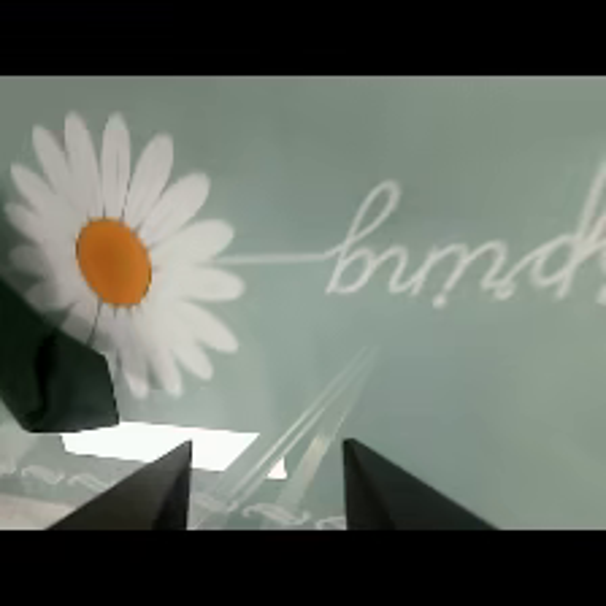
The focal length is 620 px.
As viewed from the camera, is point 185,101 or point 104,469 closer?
point 185,101

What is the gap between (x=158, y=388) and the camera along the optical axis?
293mm

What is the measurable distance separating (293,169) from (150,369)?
120 millimetres

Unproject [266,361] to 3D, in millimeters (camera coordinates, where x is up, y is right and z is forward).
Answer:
(-10, 1, 258)

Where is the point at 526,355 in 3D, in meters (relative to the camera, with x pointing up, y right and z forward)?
(-0.006, 0.088, 0.208)

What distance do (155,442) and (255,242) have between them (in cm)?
12.4

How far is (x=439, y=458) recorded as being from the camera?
0.238m

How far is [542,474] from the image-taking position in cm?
22.2

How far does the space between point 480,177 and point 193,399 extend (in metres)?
0.156

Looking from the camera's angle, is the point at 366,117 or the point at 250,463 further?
the point at 250,463

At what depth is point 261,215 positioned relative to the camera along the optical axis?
0.233 m

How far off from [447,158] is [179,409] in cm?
16.4

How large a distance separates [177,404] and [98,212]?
94 mm

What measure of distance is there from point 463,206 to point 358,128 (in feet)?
0.141

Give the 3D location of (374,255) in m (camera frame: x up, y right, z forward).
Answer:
(0.029, 0.039, 0.219)

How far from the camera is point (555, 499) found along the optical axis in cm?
22.3

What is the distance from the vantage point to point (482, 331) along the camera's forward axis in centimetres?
21.2

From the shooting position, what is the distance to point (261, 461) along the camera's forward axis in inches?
11.03

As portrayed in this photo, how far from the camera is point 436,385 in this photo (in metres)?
0.227

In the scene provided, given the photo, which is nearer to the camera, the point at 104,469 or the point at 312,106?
the point at 312,106

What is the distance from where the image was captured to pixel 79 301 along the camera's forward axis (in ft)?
0.959
